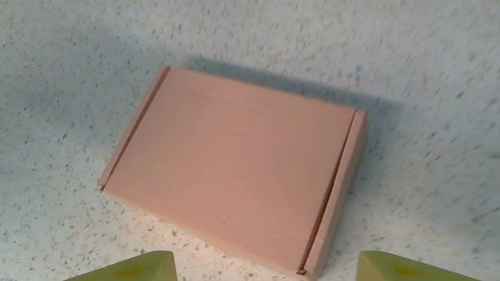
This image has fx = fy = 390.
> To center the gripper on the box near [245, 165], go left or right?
Left.
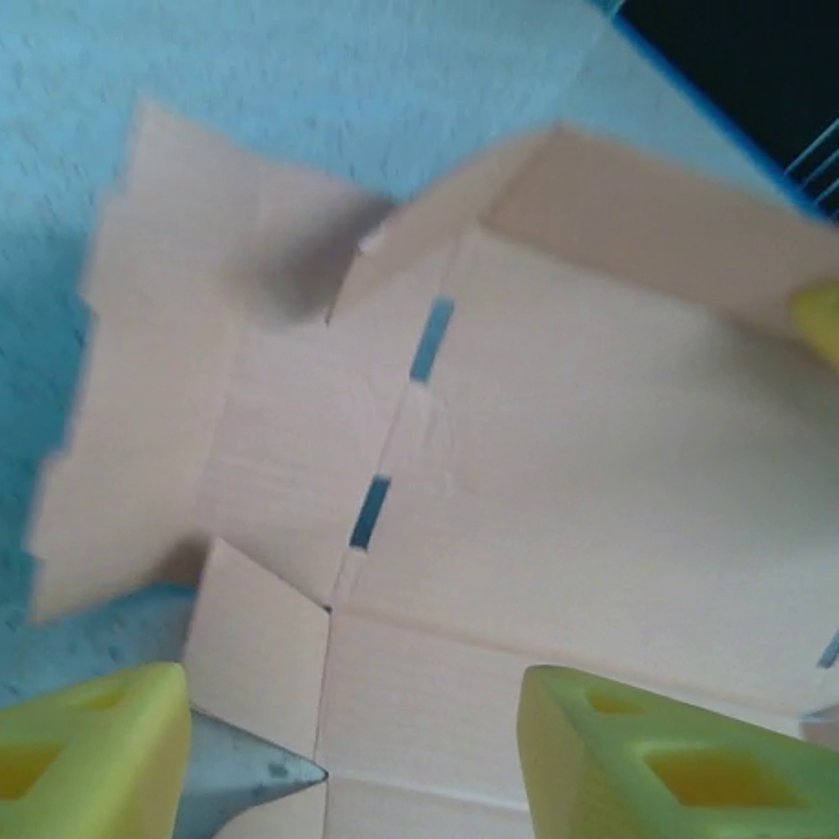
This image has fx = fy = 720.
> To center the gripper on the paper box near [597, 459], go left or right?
Right.
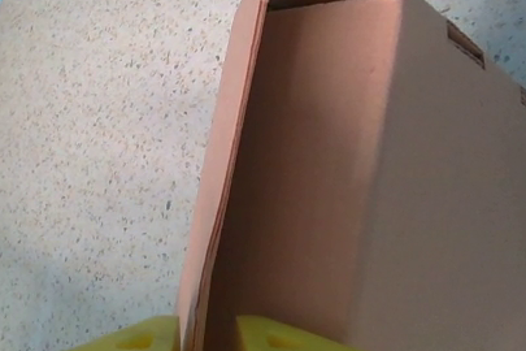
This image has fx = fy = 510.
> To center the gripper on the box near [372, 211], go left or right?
Right.
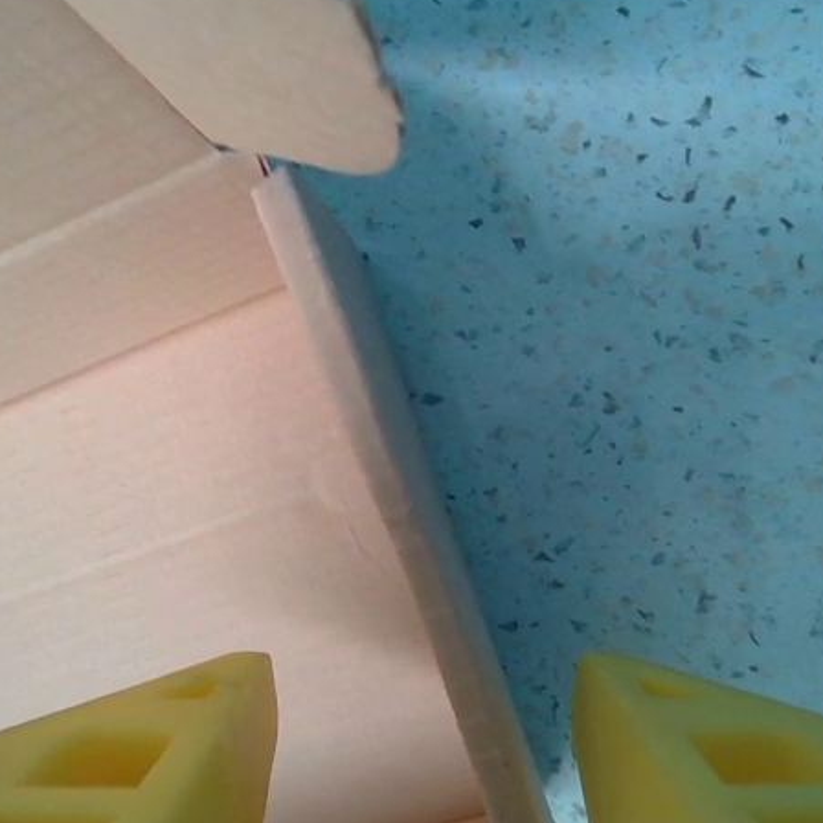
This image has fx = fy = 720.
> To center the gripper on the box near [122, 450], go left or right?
Left.
